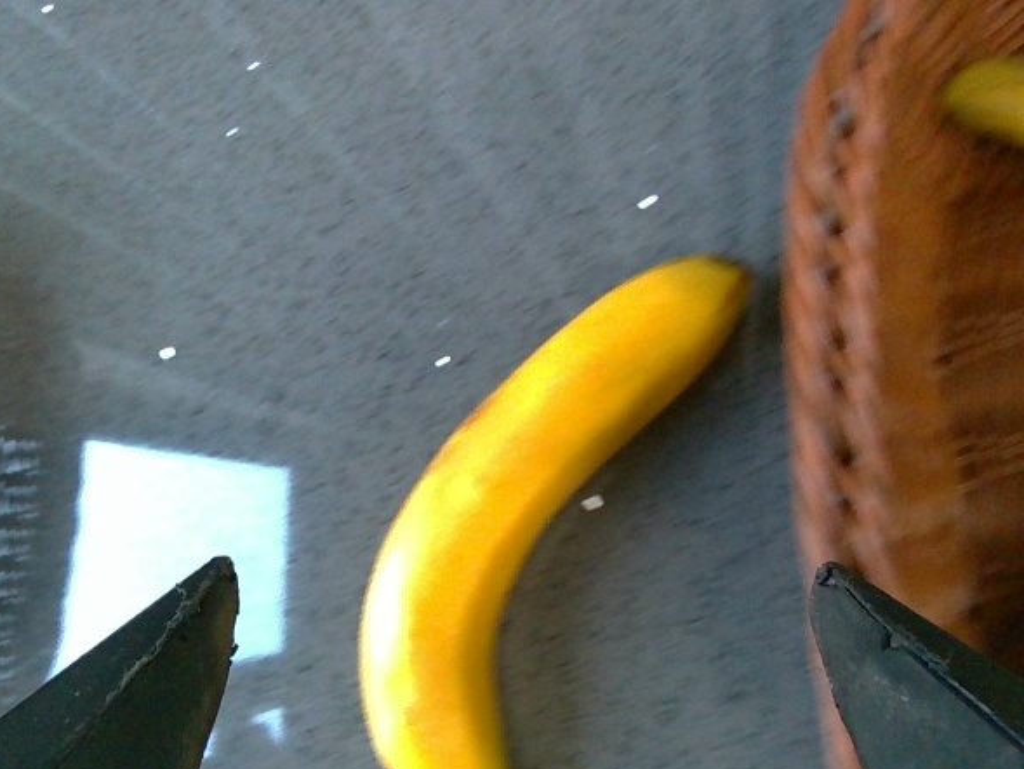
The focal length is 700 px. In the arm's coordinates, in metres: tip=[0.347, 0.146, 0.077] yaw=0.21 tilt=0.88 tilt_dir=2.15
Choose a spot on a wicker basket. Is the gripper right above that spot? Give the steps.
Wicker basket: pixel (906, 204)
Spot straight below the gripper: (652, 606)
Offset right in the image ≈ 0.073 m
Offset up in the image ≈ 0.093 m
Image right, in the arm's axes = (cos(yaw), sin(yaw)) = (cos(0.21), sin(0.21)) = (0.978, 0.208)
Image up, in the arm's axes = (-sin(yaw), cos(yaw)) = (-0.208, 0.978)
Move = offset right × image right + offset up × image up = 0.073 × (0.978, 0.208) + 0.093 × (-0.208, 0.978) = (0.052, 0.106) m
Target = tip + move = (0.347, 0.146) + (0.052, 0.106) = (0.399, 0.252) m
Length of the move = √(0.052² + 0.106²) = 0.118 m
Lined up (within 0.02 m)? 0.118 ≥ 0.02, so no
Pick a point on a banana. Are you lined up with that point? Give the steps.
Banana: pixel (983, 96)
Spot straight below the gripper: (652, 606)
Offset right in the image ≈ 0.091 m
Offset up in the image ≈ 0.116 m
Image right, in the arm's axes = (cos(yaw), sin(yaw)) = (cos(0.21), sin(0.21)) = (0.978, 0.208)
Image up, in the arm's axes = (-sin(yaw), cos(yaw)) = (-0.208, 0.978)
Move = offset right × image right + offset up × image up = 0.091 × (0.978, 0.208) + 0.116 × (-0.208, 0.978) = (0.065, 0.132) m
Target = tip + move = (0.347, 0.146) + (0.065, 0.132) = (0.412, 0.278) m
Length of the move = √(0.065² + 0.132²) = 0.147 m
Lined up (within 0.02 m)? 0.147 ≥ 0.02, so no
